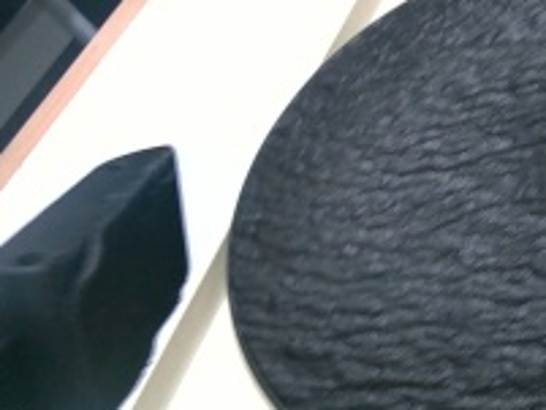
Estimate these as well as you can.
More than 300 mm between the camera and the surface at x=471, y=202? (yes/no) no
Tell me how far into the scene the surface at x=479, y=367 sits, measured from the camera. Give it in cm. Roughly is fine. Depth: 15 cm.
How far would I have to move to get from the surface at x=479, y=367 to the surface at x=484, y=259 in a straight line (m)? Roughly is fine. That's roughly 0.03 m.
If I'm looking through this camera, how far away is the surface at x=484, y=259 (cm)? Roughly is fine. Around 17 cm.
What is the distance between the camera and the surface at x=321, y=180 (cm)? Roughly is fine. Roughly 22 cm from the viewpoint.
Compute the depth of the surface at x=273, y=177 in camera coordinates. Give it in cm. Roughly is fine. It's roughly 23 cm from the lens.
